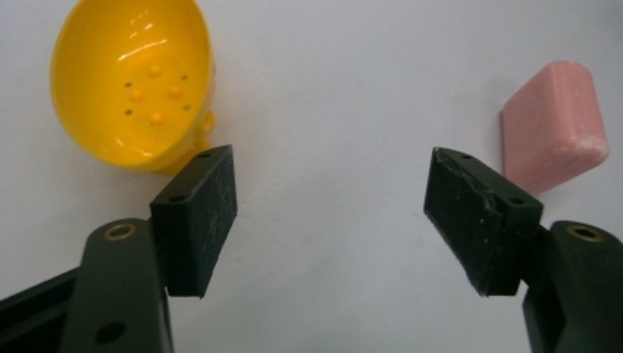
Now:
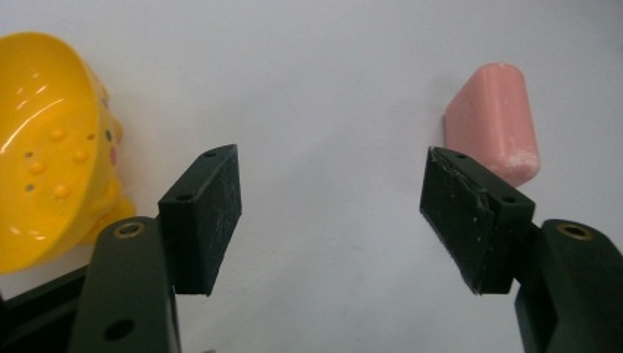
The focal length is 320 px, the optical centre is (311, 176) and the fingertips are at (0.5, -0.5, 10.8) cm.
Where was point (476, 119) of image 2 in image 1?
[543, 109]
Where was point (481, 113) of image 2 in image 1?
[549, 103]
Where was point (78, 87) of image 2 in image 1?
[181, 30]
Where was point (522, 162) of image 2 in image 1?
[592, 146]
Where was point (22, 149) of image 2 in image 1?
[123, 78]
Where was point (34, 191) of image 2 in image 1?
[132, 116]
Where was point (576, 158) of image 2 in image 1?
out of view
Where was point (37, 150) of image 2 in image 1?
[136, 82]
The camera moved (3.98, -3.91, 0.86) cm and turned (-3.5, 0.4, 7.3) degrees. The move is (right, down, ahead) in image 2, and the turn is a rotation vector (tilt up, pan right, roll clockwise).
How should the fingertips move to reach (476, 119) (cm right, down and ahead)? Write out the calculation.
In image 1: (543, 109)
Lens distortion: small
Corrected for the turn = (543, 109) rotated by (3.5, -0.4, -7.3) degrees = (532, 59)
Parallax in y = 59 - 119 = -60 px
Pixels from centre = 59 - 176 = -117 px
Depth = (focal length * move down - pixels from centre * move ahead) / parallax = (320 * (-3.91) - (-117) * 0.86) / (-60) = (-1251.2 - (-100.62)) / (-60) = -1150.58 / (-60) = 19.2 cm
Right of the camera = (x - centre x) * depth / focal length = (476 - 311) * 19.2 / 320 = 9.9 cm
Down from the camera = (y - centre y) * depth / focal length = (119 - 176) * 19.2 / 320 = -3.4 cm
From the fingertips = (right, down, depth) - fingertips = (9.9, -3.4, 19.2) - (0.5, -0.5, 10.8) = (9.4, -2.9, 8.4) cm
Would closing now pinch that exact spot? no
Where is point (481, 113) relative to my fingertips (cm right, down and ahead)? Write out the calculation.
In image 1: (549, 103)
Lens distortion: small
Corrected for the turn = (549, 103) rotated by (3.5, -0.4, -7.3) degrees = (537, 52)
Parallax in y = 52 - 113 = -61 px
Pixels from centre = 52 - 176 = -124 px
Depth = (focal length * move down - pixels from centre * move ahead) / parallax = (320 * (-3.91) - (-124) * 0.86) / (-61) = (-1251.2 - (-106.64)) / (-61) = -1144.56 / (-61) = 18.8 cm
Right of the camera = (x - centre x) * depth / focal length = (481 - 311) * 18.8 / 320 = 10.0 cm
Down from the camera = (y - centre y) * depth / focal length = (113 - 176) * 18.8 / 320 = -3.7 cm
From the fingertips = (right, down, depth) - fingertips = (10.0, -3.7, 18.8) - (0.5, -0.5, 10.8) = (9.5, -3.2, 8.0) cm
Would closing now pinch that exact spot? no
